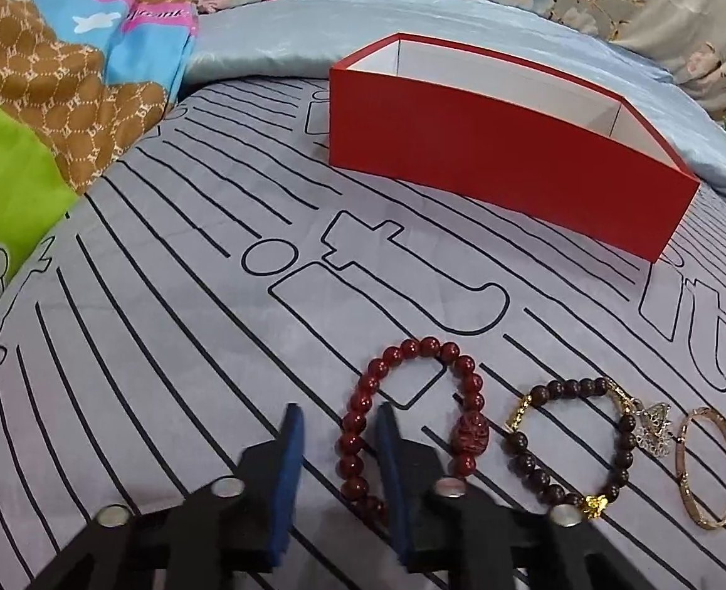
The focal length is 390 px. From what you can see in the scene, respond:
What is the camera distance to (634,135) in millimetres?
244

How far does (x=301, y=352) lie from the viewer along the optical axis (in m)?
0.142

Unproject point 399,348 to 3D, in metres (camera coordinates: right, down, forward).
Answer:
(0.014, 0.020, 0.145)

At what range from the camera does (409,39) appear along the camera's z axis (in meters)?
0.309

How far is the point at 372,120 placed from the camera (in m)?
0.204

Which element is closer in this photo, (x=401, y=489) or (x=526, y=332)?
(x=401, y=489)

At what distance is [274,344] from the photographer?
5.65 inches

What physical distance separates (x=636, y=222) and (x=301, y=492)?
22.9cm

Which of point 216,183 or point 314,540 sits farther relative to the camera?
point 216,183

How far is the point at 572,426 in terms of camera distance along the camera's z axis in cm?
12.8

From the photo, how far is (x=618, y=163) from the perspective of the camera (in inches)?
6.65

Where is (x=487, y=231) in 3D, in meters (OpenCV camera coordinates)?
(0.067, -0.035, 0.200)

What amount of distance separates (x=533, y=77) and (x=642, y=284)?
0.226 meters

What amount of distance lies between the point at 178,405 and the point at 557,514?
0.123 m

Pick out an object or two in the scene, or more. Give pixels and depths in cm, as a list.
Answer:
- bed cover [148,346]: 13.7 cm

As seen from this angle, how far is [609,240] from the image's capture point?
205 mm

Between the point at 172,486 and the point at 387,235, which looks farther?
the point at 387,235
